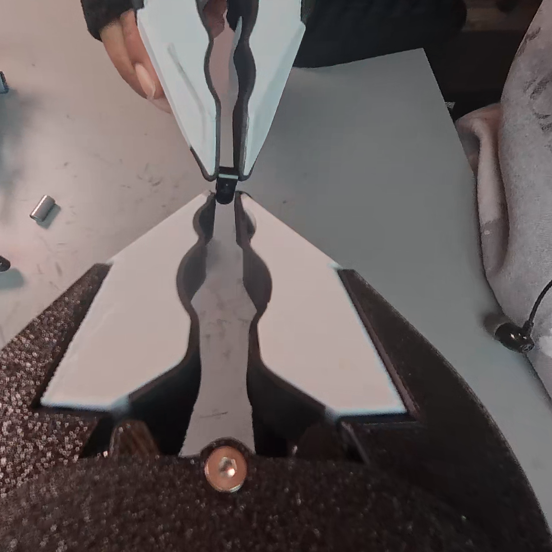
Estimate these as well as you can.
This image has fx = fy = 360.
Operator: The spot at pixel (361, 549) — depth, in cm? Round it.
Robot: It's 5 cm away.
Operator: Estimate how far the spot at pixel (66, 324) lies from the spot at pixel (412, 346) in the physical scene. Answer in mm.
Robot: Roughly 73 mm in a straight line.
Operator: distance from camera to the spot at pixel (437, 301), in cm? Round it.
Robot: The depth is 22 cm.
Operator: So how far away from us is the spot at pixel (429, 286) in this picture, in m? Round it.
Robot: That's 0.22 m.
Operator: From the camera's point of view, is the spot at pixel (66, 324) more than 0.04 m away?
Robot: Yes
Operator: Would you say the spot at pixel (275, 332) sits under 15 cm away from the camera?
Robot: Yes
